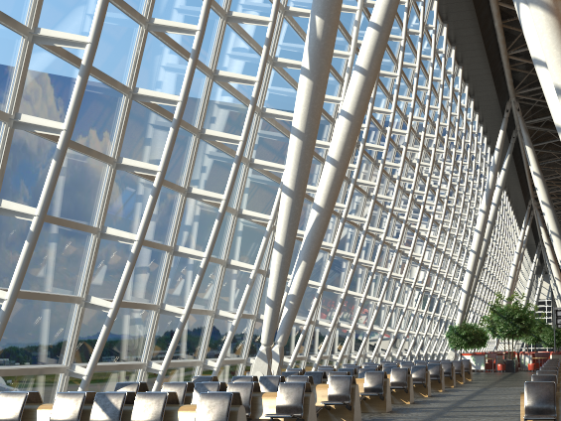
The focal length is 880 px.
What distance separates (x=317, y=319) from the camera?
88.2 feet

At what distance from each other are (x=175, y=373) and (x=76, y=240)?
5232 millimetres

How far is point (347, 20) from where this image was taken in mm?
23869

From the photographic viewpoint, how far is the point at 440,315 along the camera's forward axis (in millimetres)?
46600

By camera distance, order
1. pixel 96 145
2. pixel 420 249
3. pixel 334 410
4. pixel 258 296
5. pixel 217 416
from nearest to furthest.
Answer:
pixel 217 416, pixel 96 145, pixel 334 410, pixel 258 296, pixel 420 249

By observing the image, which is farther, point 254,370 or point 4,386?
point 254,370

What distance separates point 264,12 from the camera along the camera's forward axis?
18592 millimetres

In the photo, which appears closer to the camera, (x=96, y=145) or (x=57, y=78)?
(x=57, y=78)

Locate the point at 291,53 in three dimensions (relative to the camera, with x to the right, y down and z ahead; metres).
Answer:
(0.26, -3.56, 20.47)

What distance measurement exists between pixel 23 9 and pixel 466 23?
26450mm

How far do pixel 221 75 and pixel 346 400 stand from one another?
21.0 ft

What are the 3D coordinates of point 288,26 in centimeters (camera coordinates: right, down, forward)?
(18, -406, 1998)

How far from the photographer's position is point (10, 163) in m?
11.6

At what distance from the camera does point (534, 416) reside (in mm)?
11252

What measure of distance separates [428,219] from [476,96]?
766 centimetres

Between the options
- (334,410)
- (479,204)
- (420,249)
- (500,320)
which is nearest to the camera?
(334,410)

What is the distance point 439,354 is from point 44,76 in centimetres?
4694

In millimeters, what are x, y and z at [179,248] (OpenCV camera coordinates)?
(-1887, 722, 16376)

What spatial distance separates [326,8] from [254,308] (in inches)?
307

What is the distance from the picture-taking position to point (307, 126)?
17.1 meters

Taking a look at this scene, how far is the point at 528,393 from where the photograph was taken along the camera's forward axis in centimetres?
1188

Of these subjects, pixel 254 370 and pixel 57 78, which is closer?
pixel 57 78

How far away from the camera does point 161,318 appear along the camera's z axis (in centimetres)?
1663
